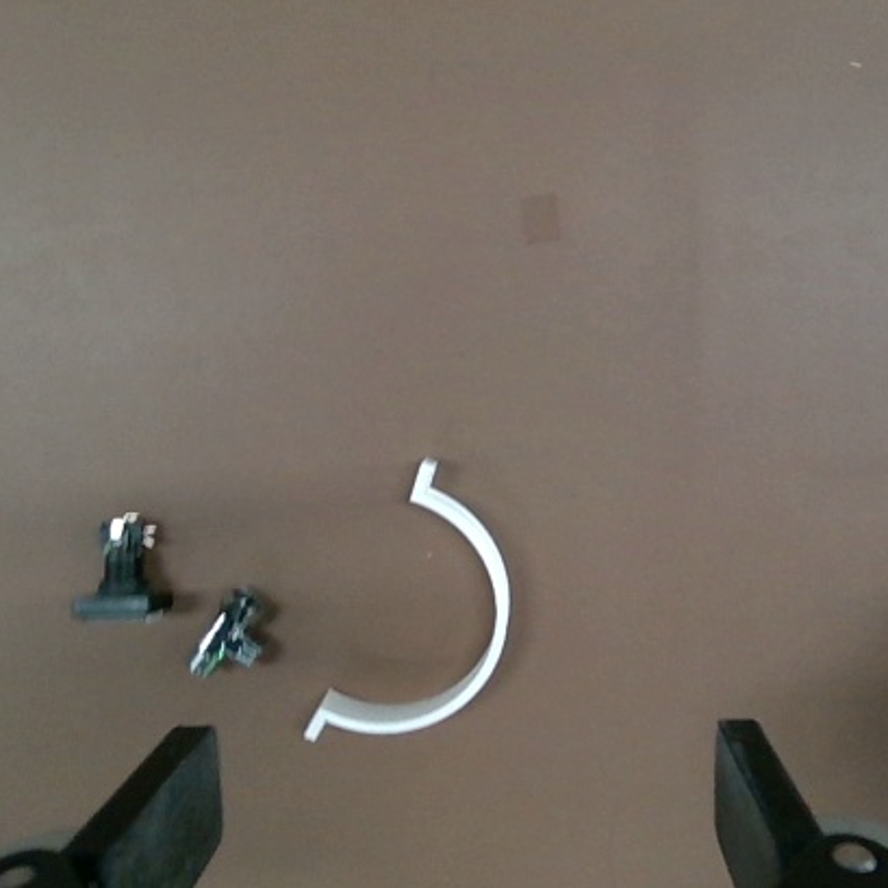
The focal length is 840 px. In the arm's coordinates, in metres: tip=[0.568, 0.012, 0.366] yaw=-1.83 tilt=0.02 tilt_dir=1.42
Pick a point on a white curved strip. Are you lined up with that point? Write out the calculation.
White curved strip: at (348, 713)
Spot straight below the gripper: (522, 469)
Offset right in the image ≈ -0.114 m
Offset up in the image ≈ -0.153 m
Image right, in the arm's axes = (cos(yaw), sin(yaw)) = (cos(-1.83), sin(-1.83)) = (-0.256, -0.967)
Image up, in the arm's axes = (-sin(yaw), cos(yaw)) = (0.967, -0.256)
Move = offset right × image right + offset up × image up = -0.114 × (-0.256, -0.967) + (-0.153) × (0.967, -0.256) = (-0.119, 0.149) m
New position = tip + move = (0.568, 0.012) + (-0.119, 0.149) = (0.449, 0.161) m
Length of the move = √((-0.119)² + 0.149²) = 0.191 m
Lined up (within 0.02 m)? 0.191 ≥ 0.02, so no
